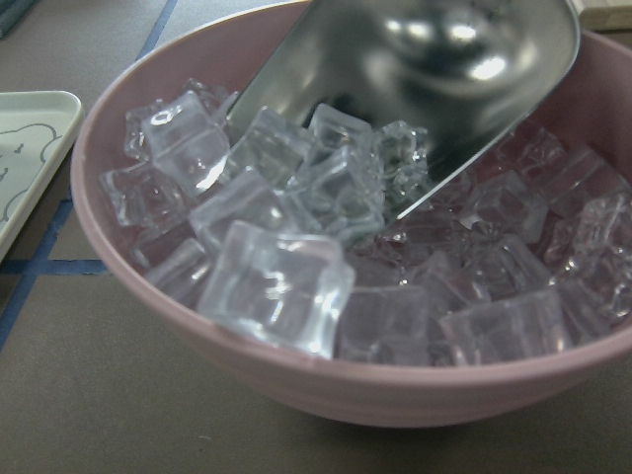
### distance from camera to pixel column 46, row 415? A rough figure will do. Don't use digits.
Twenty-one centimetres

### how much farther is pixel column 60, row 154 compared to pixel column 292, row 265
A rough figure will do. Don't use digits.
Twenty centimetres

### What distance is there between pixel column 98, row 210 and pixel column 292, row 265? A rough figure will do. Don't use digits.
Eight centimetres

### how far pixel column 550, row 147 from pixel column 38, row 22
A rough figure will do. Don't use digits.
Forty-seven centimetres

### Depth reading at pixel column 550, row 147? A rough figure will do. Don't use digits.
Nineteen centimetres

